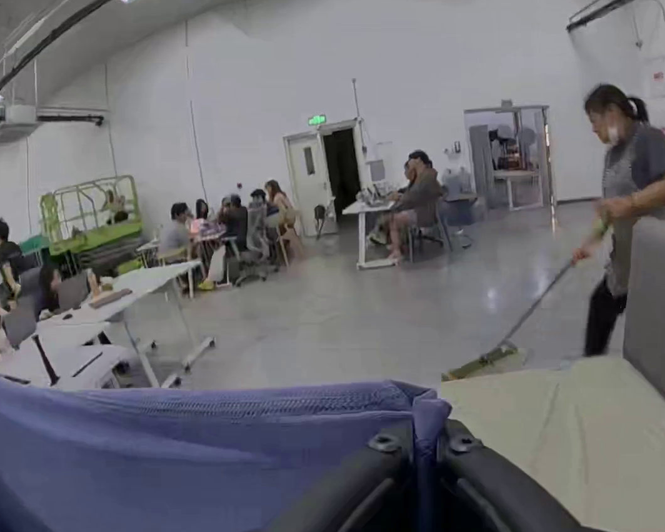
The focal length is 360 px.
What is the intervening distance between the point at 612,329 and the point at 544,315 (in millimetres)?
1054

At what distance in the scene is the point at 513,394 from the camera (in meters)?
0.963

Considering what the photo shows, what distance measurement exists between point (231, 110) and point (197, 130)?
0.853 m

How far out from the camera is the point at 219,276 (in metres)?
4.798

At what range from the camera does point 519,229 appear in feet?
15.988

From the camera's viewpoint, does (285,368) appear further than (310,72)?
No

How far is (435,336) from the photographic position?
2464 millimetres

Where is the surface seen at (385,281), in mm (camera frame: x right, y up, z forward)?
(578, -170, 3842)

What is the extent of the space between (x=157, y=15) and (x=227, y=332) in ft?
22.215

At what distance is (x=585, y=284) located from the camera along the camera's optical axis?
263.9cm

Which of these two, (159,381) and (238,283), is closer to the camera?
(159,381)

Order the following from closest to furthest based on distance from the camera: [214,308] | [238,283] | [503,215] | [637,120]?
[637,120]
[214,308]
[238,283]
[503,215]

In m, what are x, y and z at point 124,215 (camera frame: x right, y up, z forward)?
(-4.622, 1.057, 7.080)

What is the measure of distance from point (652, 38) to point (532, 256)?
5.894 m

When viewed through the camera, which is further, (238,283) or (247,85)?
(247,85)

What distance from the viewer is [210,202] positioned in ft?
23.881

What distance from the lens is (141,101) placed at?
6.937 meters

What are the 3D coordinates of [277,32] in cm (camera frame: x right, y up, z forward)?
(-132.3, 453.4, 609.0)

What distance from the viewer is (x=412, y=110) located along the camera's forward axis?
6.103 metres

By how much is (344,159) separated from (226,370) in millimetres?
5135

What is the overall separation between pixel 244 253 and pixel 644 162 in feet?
14.692

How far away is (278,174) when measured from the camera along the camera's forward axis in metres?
6.889

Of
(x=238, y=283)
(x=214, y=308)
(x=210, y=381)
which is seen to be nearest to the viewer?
(x=210, y=381)
